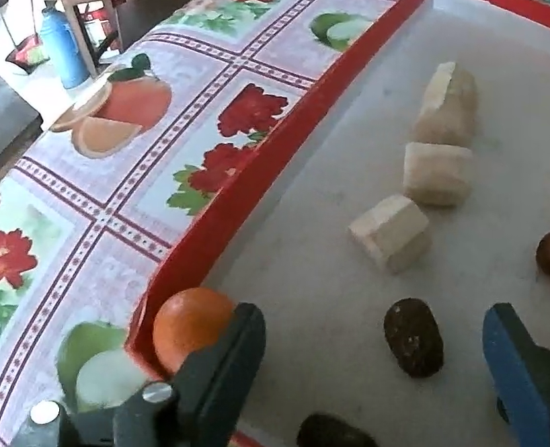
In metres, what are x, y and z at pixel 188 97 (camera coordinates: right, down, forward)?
(-0.051, -0.069, 0.224)

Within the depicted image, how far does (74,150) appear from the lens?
0.211 metres

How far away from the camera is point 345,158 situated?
0.618 feet

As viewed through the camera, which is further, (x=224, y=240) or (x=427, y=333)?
(x=224, y=240)

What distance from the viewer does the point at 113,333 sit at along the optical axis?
0.161 metres

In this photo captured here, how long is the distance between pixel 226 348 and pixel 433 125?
0.437 ft

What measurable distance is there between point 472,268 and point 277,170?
92mm

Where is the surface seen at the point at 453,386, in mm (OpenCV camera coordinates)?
(60, 59, 128)

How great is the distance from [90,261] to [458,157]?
16.7 centimetres

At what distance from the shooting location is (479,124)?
19.0 centimetres

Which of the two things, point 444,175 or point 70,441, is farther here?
point 444,175

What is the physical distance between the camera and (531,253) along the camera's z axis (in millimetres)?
149

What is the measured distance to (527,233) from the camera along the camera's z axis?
0.154 m

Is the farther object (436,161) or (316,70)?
(316,70)

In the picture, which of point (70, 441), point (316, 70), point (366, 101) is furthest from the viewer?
point (316, 70)

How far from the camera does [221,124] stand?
21.4 centimetres

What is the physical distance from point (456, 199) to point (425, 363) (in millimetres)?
71

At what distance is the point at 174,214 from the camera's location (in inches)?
7.35

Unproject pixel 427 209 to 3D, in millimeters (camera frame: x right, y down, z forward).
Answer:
(65, -6, 167)

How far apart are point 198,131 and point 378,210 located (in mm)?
111

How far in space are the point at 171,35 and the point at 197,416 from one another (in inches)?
9.91

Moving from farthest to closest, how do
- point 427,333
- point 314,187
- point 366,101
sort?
point 366,101, point 314,187, point 427,333

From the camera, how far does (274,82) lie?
0.228 meters
